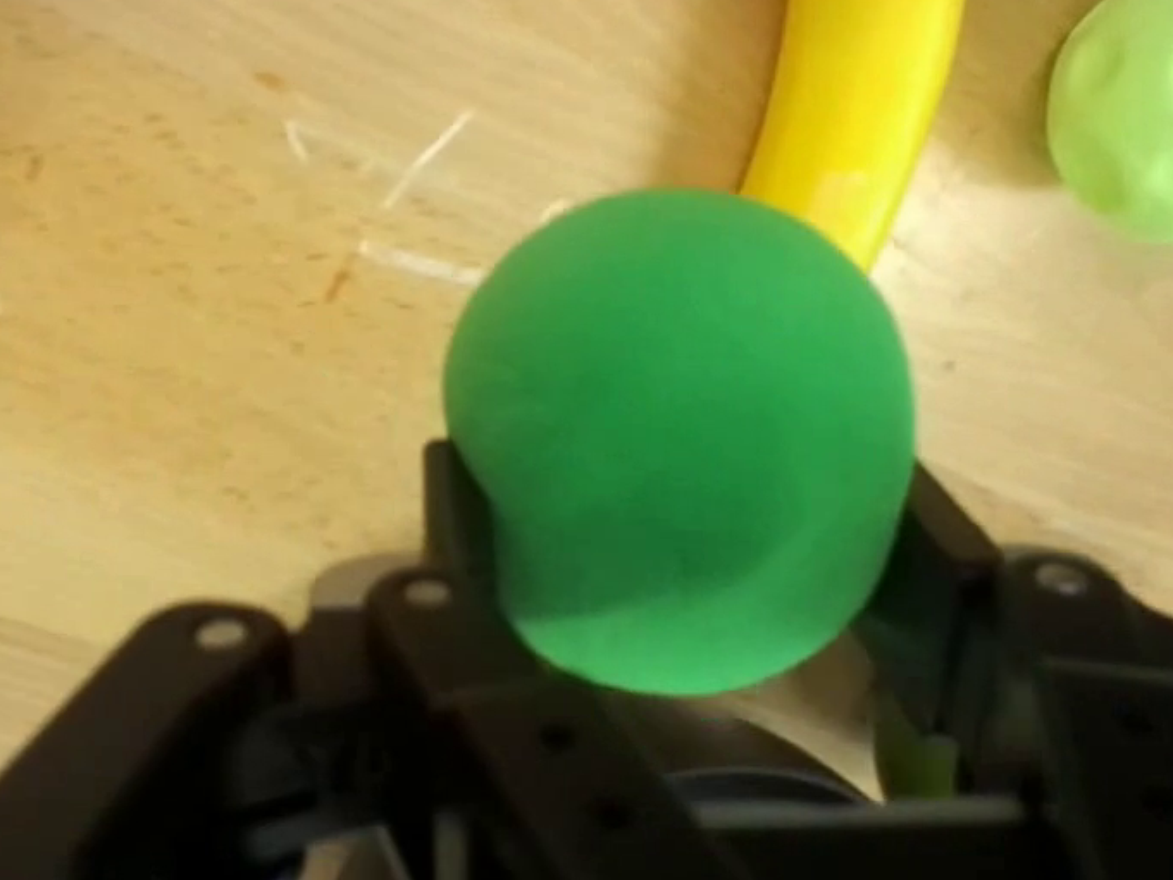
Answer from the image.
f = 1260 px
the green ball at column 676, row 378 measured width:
0.05 m
